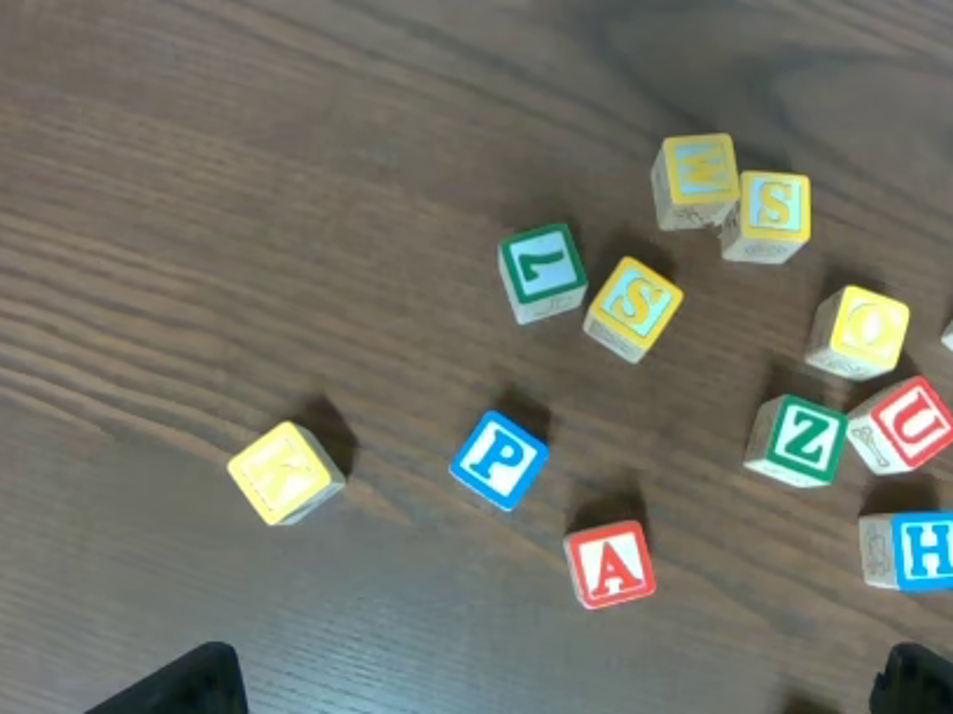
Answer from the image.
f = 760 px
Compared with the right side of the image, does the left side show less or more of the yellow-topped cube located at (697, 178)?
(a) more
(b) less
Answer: (b) less
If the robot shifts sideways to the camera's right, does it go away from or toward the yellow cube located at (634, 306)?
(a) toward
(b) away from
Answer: (a) toward
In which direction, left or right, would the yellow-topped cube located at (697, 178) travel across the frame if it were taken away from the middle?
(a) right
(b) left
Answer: (a) right
